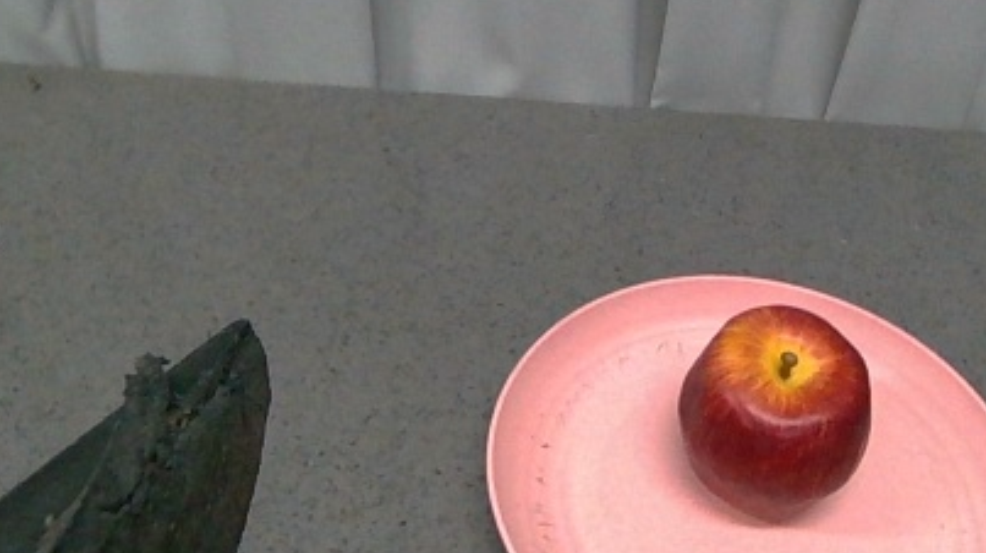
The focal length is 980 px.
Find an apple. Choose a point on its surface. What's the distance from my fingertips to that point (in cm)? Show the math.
Where the fingertips would meet: at (672, 353), depth ≈ 10.2 cm
Apple: at (774, 395), depth ≈ 38.3 cm
Ahead = object depth - fingertip depth = 38.3 - 10.2 = 28.1 cm
Right of the fingertips ≈ 6.9 cm
Down from the fingertips ≈ 6.7 cm
Total distance = √(ahead² + right² + down²) = √(28.1² + 6.9² + 6.7²) = 29.7 cm
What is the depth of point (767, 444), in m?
0.377
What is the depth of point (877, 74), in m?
0.688
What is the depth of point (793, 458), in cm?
37.6
